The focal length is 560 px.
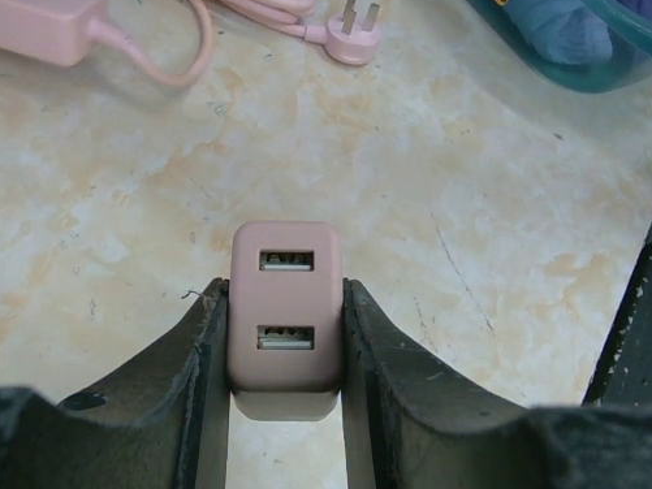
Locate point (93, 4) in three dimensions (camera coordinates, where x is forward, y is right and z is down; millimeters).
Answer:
(257, -112, -115)

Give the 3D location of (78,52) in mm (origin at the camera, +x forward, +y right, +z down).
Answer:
(260, -120, -93)

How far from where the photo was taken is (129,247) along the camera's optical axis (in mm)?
277

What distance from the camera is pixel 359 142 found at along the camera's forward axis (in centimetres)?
35.4

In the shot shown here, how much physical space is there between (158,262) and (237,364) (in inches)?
6.89

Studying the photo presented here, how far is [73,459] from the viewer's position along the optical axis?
3.8 cm

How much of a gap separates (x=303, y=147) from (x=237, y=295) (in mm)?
226

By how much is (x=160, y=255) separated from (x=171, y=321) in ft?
0.12

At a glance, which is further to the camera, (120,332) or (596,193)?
(596,193)

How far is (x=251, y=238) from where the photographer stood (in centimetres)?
12.9

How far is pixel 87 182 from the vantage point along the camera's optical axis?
0.28 metres

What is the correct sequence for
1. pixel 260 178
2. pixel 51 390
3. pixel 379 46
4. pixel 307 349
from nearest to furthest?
pixel 307 349 < pixel 51 390 < pixel 260 178 < pixel 379 46

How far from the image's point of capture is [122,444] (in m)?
0.04

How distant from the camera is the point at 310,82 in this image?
0.36 m

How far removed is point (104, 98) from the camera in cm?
30.8

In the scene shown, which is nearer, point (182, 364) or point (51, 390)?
point (182, 364)

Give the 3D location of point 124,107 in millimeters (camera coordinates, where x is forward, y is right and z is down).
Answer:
(310, -115, -78)

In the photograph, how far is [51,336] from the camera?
24.8 centimetres

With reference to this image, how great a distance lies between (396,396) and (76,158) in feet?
0.86

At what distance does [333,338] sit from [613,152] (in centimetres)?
38.1

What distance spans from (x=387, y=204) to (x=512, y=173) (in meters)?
0.10

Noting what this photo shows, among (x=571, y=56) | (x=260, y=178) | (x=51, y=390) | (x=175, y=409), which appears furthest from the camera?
(x=571, y=56)

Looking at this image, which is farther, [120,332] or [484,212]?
[484,212]
